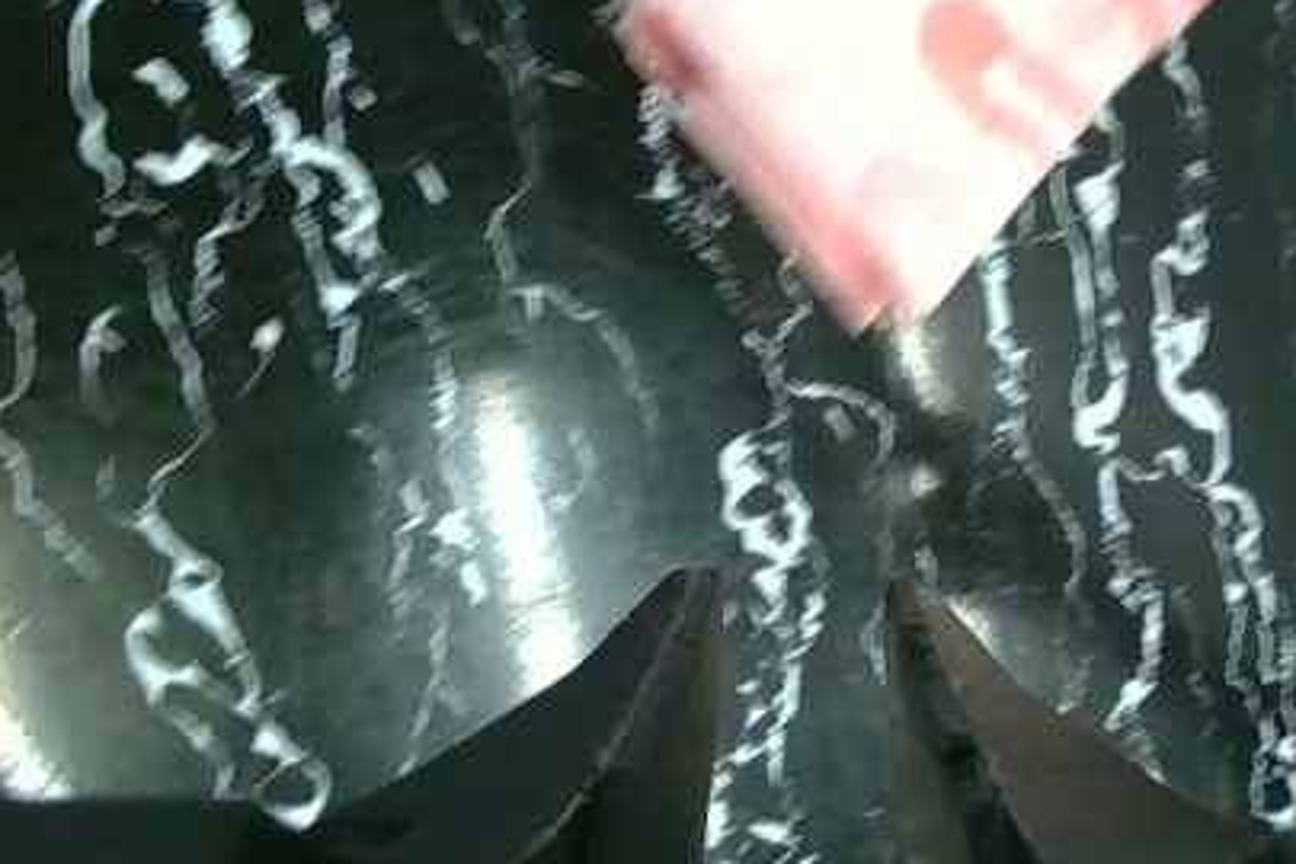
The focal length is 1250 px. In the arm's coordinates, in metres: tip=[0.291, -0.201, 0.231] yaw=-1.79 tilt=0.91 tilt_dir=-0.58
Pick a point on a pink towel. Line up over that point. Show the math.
Pink towel: pixel (888, 14)
Spot straight below the gripper: (480, 483)
Error right in the image ≈ 0.103 m
Error up in the image ≈ 0.132 m
Image right, in the arm's axes = (cos(yaw), sin(yaw)) = (cos(-1.79), sin(-1.79)) = (-0.217, -0.976)
Image up, in the arm's axes = (-sin(yaw), cos(yaw)) = (0.976, -0.217)
Move = error right × image right + error up × image up = 0.103 × (-0.217, -0.976) + 0.132 × (0.976, -0.217) = (0.106, -0.129) m
New position = tip + move = (0.291, -0.201) + (0.106, -0.129) = (0.397, -0.330) m
Distance to move = √(0.106² + (-0.129)²) = 0.167 m
Already lined up (within 0.02 m)? 0.167 ≥ 0.02, so no
